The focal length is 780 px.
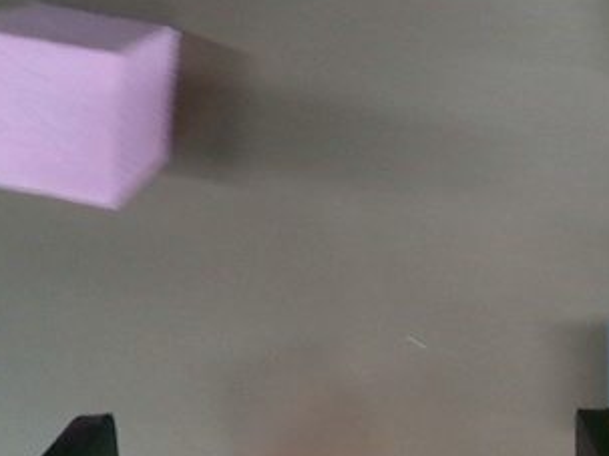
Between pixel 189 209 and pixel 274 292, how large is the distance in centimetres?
5.5

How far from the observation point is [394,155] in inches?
13.09

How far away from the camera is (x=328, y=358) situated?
382mm

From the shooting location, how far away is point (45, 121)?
296 mm

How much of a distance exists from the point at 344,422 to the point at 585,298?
0.440 ft

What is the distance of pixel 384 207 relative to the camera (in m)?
0.34

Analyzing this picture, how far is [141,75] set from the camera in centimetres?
30.4

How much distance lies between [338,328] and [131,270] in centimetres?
10.1

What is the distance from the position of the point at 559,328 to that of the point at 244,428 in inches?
6.52

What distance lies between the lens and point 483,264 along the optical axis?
34.6 centimetres

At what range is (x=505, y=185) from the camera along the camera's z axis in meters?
0.33

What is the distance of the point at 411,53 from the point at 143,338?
192 mm

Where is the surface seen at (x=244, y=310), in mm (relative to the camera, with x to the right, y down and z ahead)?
(-27, 38, 380)

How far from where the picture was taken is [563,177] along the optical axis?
323 mm

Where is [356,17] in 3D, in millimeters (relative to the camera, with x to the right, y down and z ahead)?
(21, -86, 311)

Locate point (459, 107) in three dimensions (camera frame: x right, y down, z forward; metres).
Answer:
(0.065, -0.050, 0.318)

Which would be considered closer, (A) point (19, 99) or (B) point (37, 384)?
(A) point (19, 99)

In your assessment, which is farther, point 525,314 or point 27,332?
point 27,332

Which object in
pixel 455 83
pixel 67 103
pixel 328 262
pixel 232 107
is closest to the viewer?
pixel 67 103

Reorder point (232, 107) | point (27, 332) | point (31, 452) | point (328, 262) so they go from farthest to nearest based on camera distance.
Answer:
point (31, 452) → point (27, 332) → point (328, 262) → point (232, 107)

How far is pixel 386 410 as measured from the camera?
38.9 cm

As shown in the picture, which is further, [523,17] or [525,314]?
[525,314]

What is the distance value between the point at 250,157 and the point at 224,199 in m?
0.02
